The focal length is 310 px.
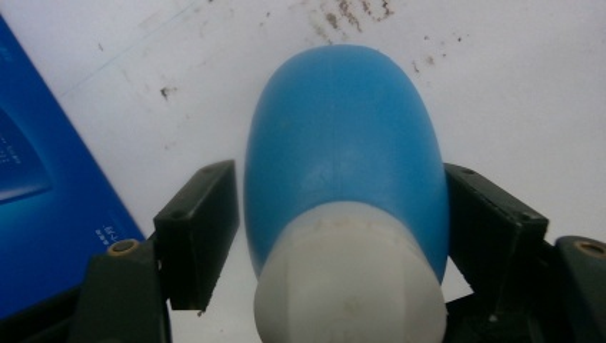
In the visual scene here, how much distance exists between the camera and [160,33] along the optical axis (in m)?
0.23

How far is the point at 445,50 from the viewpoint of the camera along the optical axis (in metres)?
0.21

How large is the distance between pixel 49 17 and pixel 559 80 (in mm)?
368

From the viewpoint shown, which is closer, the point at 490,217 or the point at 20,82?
the point at 490,217

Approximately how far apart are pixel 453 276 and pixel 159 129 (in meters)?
0.26

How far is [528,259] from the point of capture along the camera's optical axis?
0.228ft

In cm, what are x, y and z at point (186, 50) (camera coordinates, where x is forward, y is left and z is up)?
(22.8, 8.6, 8.9)

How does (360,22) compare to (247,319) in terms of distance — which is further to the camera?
(247,319)

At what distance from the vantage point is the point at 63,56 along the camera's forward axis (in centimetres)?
23.8

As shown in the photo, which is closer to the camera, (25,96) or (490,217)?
(490,217)

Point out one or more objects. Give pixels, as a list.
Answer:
- white cap [350, 275]

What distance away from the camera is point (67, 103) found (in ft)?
0.81

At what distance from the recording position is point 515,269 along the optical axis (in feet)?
0.23

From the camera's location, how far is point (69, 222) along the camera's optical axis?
21.2 centimetres

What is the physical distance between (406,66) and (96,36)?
0.23 m

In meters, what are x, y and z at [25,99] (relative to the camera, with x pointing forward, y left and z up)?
(0.222, 0.200, 0.052)

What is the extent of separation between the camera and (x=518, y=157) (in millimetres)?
223

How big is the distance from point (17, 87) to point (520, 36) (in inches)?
13.74
